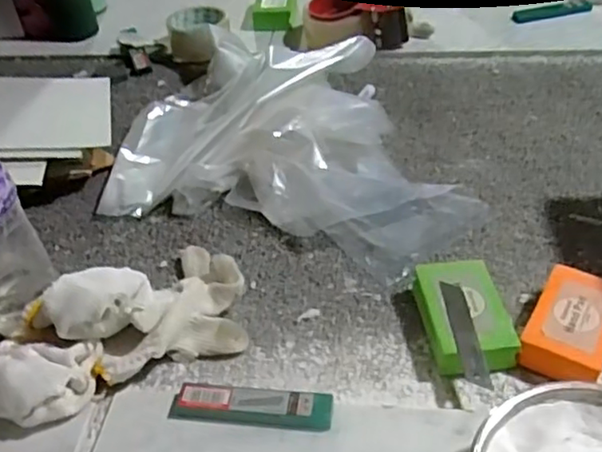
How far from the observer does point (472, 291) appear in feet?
1.674

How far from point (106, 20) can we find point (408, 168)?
1.954 ft

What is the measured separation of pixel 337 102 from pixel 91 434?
411 millimetres

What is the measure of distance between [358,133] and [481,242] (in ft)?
0.572

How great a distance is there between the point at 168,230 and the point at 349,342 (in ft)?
0.734

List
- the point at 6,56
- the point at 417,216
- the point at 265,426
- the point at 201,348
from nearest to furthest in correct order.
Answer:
the point at 265,426 < the point at 201,348 < the point at 417,216 < the point at 6,56

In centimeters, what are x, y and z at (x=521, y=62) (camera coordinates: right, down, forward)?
(29.8, -22.0, 85.6)

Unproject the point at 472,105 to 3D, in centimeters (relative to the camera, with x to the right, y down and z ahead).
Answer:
(21.2, -14.9, 78.5)

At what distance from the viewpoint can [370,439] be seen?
0.443m

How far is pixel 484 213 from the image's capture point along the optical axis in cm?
62.7

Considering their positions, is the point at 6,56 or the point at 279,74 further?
the point at 6,56

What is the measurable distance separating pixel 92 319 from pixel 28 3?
685 mm

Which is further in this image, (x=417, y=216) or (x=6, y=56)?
(x=6, y=56)

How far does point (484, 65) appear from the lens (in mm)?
861

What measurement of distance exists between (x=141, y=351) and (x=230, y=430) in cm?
9.1

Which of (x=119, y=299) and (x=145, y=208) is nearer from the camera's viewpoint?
(x=119, y=299)

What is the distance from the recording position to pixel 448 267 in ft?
1.755

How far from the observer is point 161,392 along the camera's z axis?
49.2cm

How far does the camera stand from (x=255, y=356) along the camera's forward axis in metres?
0.514

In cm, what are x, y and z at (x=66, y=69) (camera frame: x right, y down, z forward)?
(-33.7, -22.6, 91.3)

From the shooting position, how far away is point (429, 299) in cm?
51.1

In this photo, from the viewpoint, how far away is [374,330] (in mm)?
527

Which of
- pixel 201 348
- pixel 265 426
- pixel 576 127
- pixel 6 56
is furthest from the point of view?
pixel 6 56
